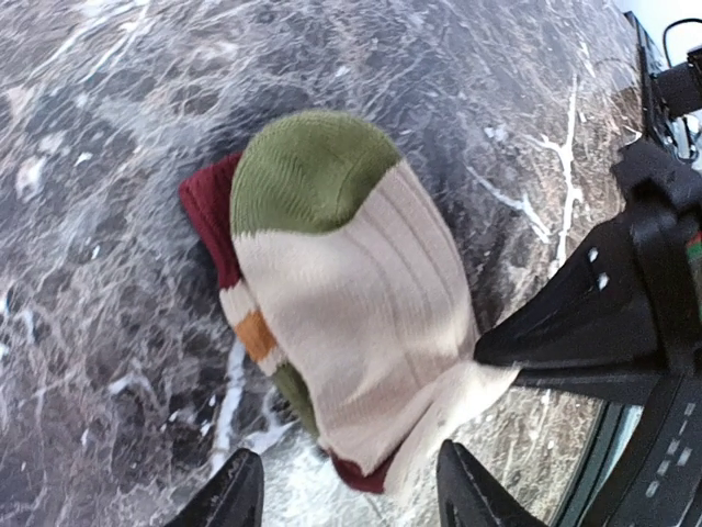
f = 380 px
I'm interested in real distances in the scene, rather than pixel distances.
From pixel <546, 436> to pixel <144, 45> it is 0.284 m.
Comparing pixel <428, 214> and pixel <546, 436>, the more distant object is pixel <546, 436>.
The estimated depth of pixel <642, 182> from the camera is 0.090 m.
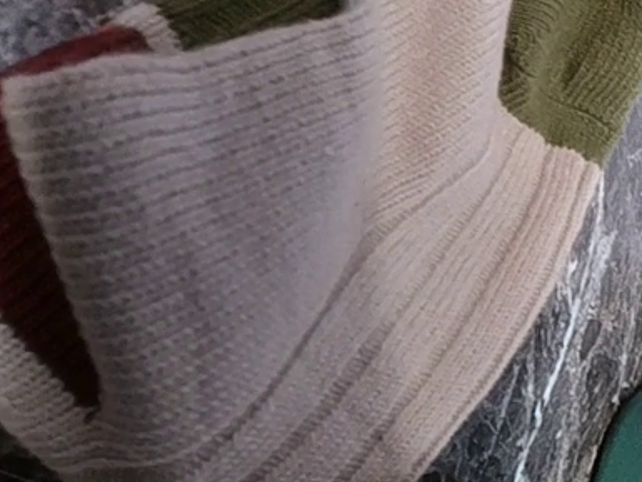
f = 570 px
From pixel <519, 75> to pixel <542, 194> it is 0.026 m.
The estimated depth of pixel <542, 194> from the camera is 0.118 m.
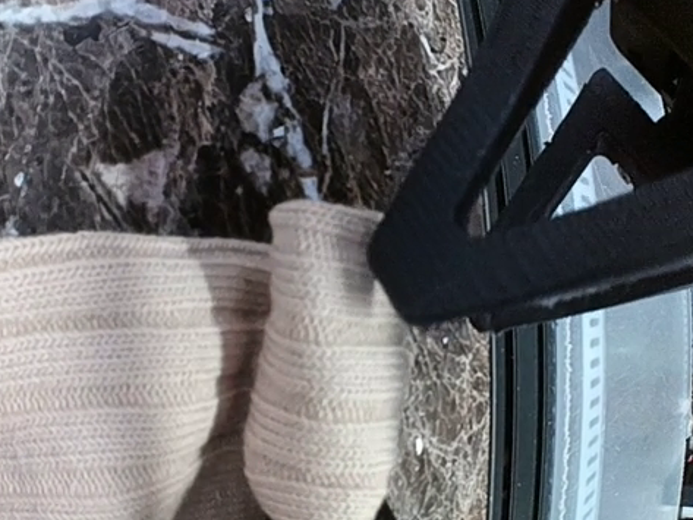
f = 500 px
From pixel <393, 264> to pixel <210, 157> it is 0.050 m.
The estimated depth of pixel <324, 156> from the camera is 0.127 m.
